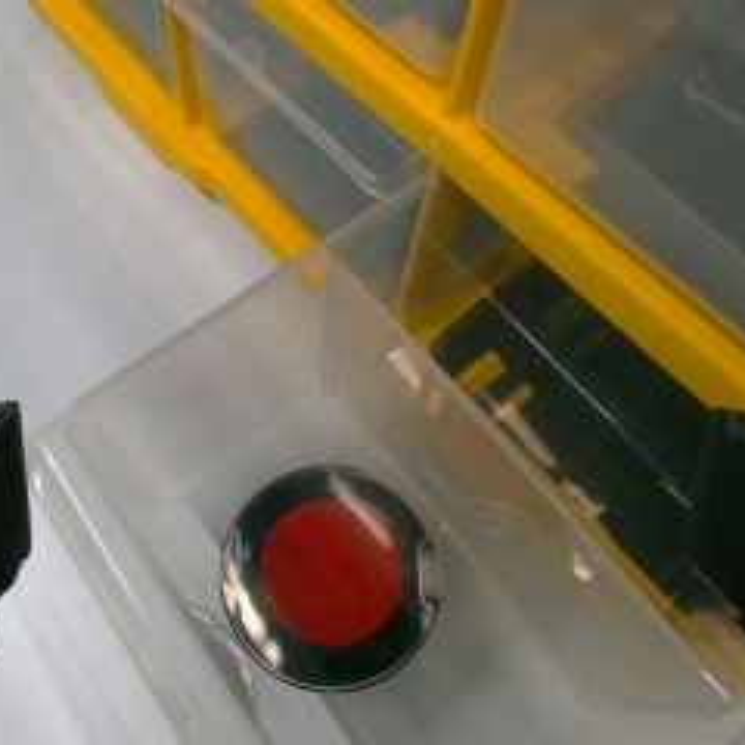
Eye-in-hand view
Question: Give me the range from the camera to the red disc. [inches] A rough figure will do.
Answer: 7 inches

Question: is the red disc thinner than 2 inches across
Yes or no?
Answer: yes

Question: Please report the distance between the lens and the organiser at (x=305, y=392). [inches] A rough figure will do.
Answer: 10 inches

